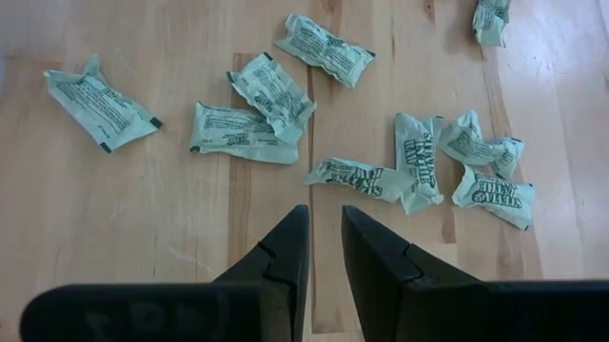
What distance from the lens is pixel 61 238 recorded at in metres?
0.15

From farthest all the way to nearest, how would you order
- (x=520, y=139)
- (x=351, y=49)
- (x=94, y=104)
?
(x=520, y=139), (x=351, y=49), (x=94, y=104)

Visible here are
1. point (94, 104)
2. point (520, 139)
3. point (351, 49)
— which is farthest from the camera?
point (520, 139)

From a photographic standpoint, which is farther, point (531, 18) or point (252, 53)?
point (531, 18)

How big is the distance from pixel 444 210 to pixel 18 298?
221 millimetres

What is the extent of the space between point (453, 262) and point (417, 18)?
156 millimetres

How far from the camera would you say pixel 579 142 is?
0.21m

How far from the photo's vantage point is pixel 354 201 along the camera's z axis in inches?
6.86

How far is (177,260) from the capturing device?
0.507ft

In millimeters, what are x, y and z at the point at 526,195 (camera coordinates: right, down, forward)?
(137, 16, 187)

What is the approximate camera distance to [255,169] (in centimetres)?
16.9

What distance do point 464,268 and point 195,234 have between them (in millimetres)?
152

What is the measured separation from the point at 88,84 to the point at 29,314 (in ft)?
0.49

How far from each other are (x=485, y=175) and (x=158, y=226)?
7.27 inches

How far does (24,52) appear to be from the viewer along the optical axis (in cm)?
15.9

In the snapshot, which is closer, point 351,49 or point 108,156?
point 108,156

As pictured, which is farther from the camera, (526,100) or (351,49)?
(526,100)

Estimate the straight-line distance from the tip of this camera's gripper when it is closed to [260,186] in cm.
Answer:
6.8

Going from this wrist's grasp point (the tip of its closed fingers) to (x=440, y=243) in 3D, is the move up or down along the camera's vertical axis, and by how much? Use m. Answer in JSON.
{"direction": "down", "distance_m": 0.024}

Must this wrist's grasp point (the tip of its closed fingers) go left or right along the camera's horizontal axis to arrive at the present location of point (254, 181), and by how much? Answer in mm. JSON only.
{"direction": "left", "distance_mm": 36}

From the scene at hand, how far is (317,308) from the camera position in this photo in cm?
16.2

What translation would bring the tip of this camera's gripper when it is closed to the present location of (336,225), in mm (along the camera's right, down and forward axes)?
(9, 12, 62)

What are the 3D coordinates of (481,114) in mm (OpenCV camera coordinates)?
(116, -36, 199)

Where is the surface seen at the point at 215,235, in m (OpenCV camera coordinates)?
(-0.044, 0.034, 0.160)

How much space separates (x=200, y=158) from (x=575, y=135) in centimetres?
24.4

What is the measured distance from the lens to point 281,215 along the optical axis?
16.7cm

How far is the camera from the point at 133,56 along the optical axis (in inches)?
6.62
